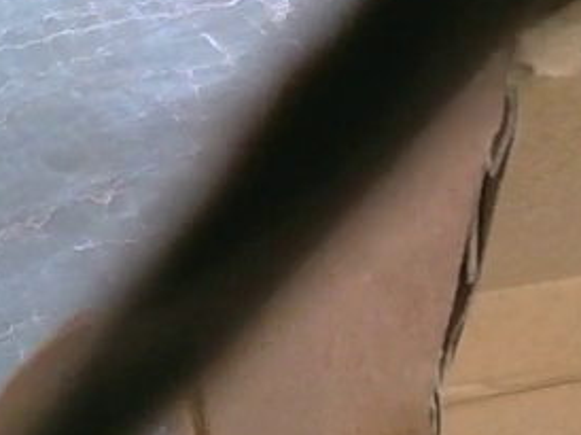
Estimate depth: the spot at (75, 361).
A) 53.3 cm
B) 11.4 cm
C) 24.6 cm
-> C
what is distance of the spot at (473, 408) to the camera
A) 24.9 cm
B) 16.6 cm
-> A
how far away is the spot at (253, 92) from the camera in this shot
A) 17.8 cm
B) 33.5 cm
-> B
